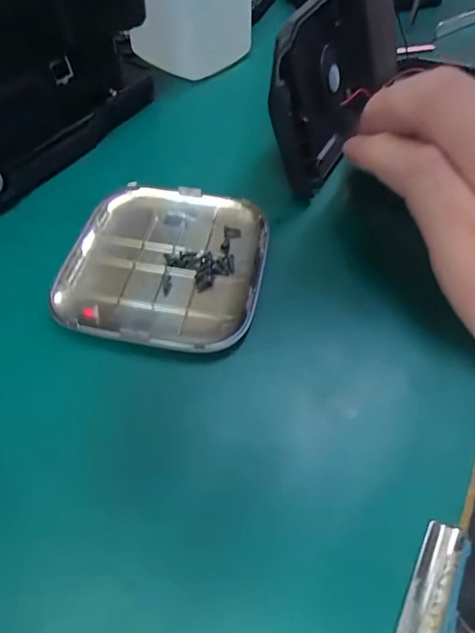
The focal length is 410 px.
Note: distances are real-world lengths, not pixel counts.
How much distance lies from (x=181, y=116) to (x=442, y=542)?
0.223 metres

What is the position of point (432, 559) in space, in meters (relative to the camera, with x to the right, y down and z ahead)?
(0.048, 0.060, 0.102)

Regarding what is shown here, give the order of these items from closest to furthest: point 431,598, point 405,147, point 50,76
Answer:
point 431,598 < point 405,147 < point 50,76

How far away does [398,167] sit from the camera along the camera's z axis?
5.26 inches

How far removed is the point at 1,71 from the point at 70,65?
1.26 inches

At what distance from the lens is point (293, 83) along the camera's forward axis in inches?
6.51

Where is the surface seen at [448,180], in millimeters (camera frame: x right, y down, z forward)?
(63, -41, 124)

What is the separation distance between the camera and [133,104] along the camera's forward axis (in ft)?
0.684

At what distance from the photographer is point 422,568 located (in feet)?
0.331

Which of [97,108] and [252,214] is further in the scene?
[97,108]

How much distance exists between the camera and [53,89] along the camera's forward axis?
17.0 centimetres

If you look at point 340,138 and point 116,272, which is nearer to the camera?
point 116,272

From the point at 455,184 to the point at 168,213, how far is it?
0.102 meters

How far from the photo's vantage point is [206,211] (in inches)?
6.59

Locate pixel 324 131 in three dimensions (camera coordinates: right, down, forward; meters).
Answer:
(0.041, -0.088, 0.196)

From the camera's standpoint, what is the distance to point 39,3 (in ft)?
0.478

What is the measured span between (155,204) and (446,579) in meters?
0.152

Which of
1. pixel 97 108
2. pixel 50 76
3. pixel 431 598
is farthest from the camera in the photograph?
pixel 97 108

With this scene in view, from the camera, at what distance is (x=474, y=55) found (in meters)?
0.275

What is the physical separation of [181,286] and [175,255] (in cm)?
1.3

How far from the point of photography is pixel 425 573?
0.100m

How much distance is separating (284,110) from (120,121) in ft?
0.297
